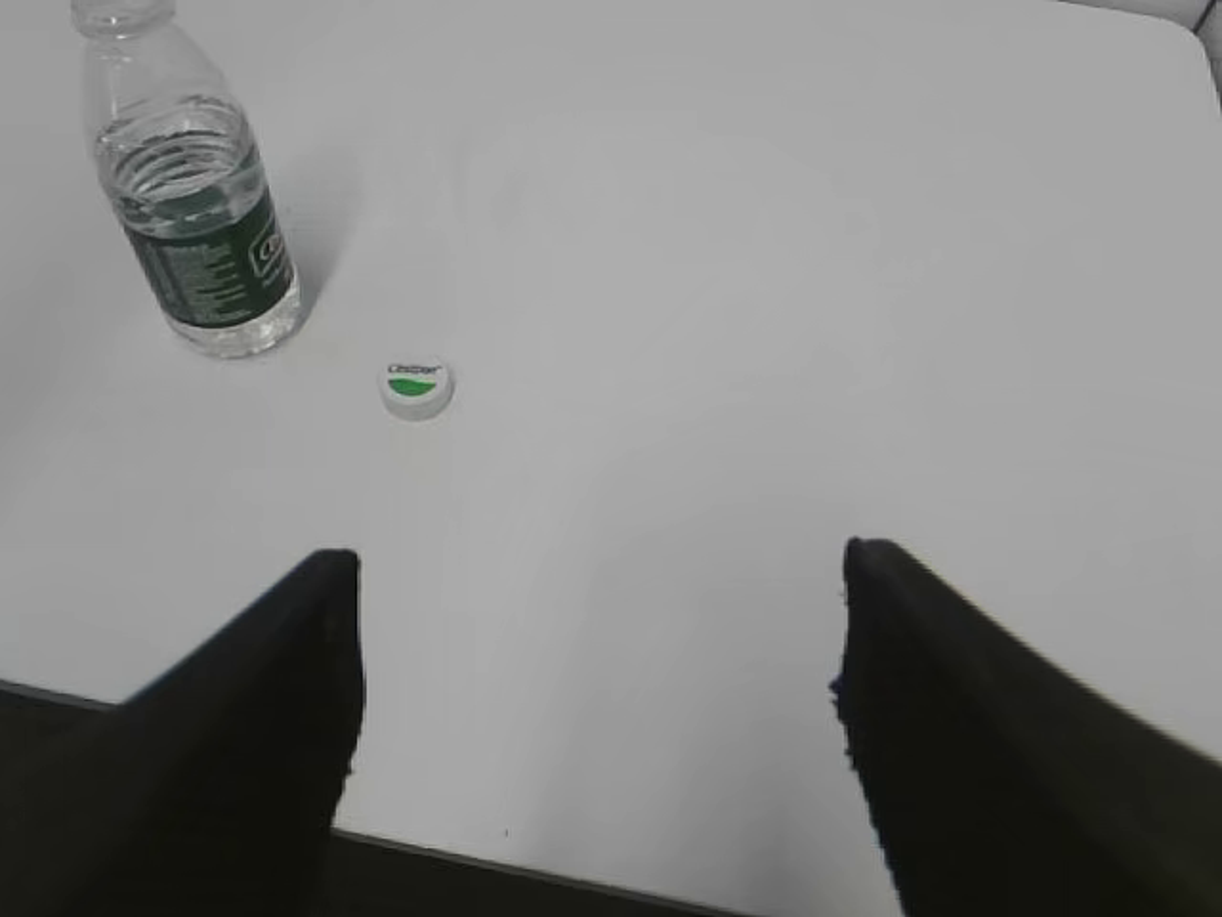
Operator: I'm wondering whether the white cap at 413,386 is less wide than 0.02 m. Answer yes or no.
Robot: No.
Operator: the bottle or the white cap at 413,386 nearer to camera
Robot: The bottle.
